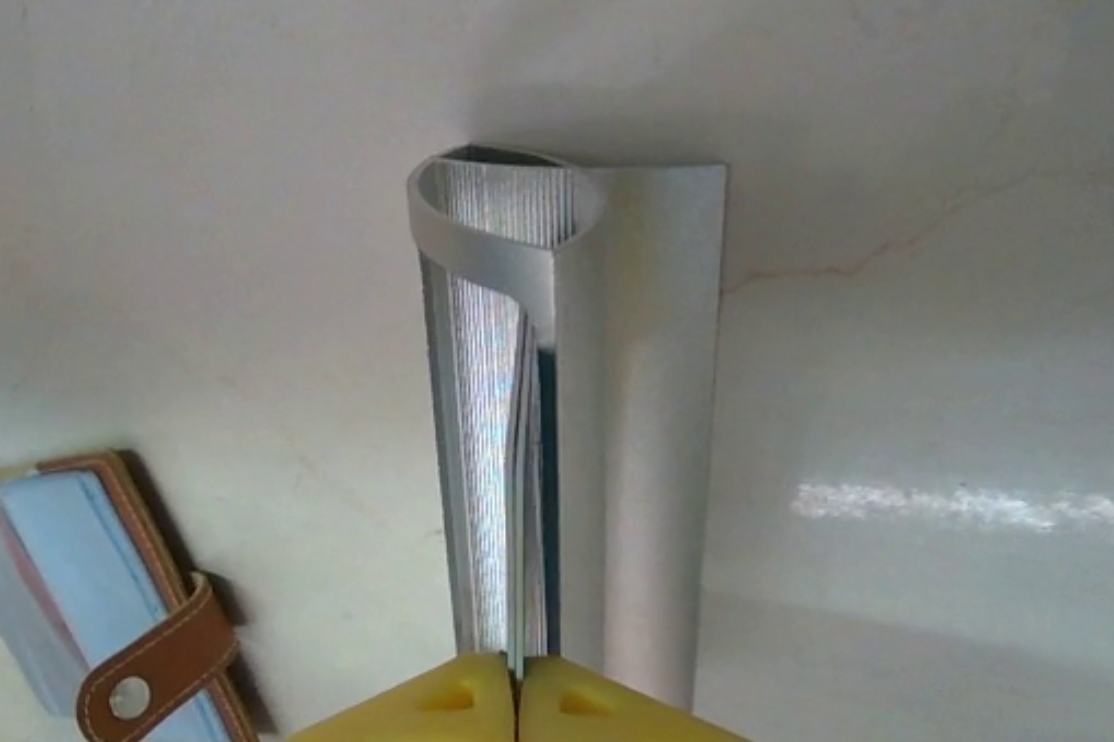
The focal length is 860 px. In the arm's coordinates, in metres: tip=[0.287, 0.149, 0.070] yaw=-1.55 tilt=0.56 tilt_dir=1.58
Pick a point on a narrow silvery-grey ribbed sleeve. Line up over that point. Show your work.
Narrow silvery-grey ribbed sleeve: pixel (635, 436)
Spot straight below the gripper: (697, 486)
Gap right in the image ≈ -0.008 m
Gap up in the image ≈ 0.009 m
Image right, in the arm's axes = (cos(yaw), sin(yaw)) = (cos(-1.55), sin(-1.55)) = (0.021, -1.000)
Image up, in the arm's axes = (-sin(yaw), cos(yaw)) = (1.000, 0.021)
Move = gap right × image right + gap up × image up = -0.008 × (0.021, -1.000) + 0.009 × (1.000, 0.021) = (0.009, 0.008) m
New position = tip + move = (0.287, 0.149) + (0.009, 0.008) = (0.296, 0.157) m
Length of the move = √(0.009² + 0.008²) = 0.012 m
Already lined up (within 0.02 m)? 0.012 < 0.02, so yes
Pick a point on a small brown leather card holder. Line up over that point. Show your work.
Small brown leather card holder: pixel (176, 655)
Spot straight below the gripper: (697, 486)
Gap right in the image ≈ -0.131 m
Gap up in the image ≈ -0.091 m
Image right, in the arm's axes = (cos(yaw), sin(yaw)) = (cos(-1.55), sin(-1.55)) = (0.021, -1.000)
Image up, in the arm's axes = (-sin(yaw), cos(yaw)) = (1.000, 0.021)
Move = gap right × image right + gap up × image up = -0.131 × (0.021, -1.000) + (-0.091) × (1.000, 0.021) = (-0.094, 0.129) m
New position = tip + move = (0.287, 0.149) + (-0.094, 0.129) = (0.193, 0.278) m
Length of the move = √((-0.094)² + 0.129²) = 0.160 m
Already lined up (within 0.02 m)? 0.160 ≥ 0.02, so no
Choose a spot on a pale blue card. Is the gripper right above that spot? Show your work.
Pale blue card: pixel (73, 563)
Spot straight below the gripper: (697, 486)
Gap right in the image ≈ -0.193 m
Gap up in the image ≈ -0.094 m
Image right, in the arm's axes = (cos(yaw), sin(yaw)) = (cos(-1.55), sin(-1.55)) = (0.021, -1.000)
Image up, in the arm's axes = (-sin(yaw), cos(yaw)) = (1.000, 0.021)
Move = gap right × image right + gap up × image up = -0.193 × (0.021, -1.000) + (-0.094) × (1.000, 0.021) = (-0.098, 0.191) m
New position = tip + move = (0.287, 0.149) + (-0.098, 0.191) = (0.189, 0.340) m
Length of the move = √((-0.098)² + 0.191²) = 0.215 m
Lined up (within 0.02 m)? 0.215 ≥ 0.02, so no
